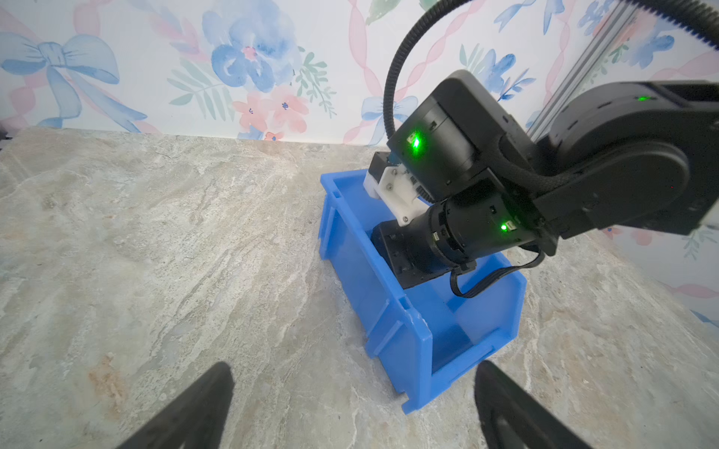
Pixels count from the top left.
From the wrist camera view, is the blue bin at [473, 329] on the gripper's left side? no
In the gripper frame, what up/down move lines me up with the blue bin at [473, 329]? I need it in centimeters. down by 16.9 centimeters
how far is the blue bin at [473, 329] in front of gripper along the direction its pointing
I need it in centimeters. approximately 17.5 centimeters
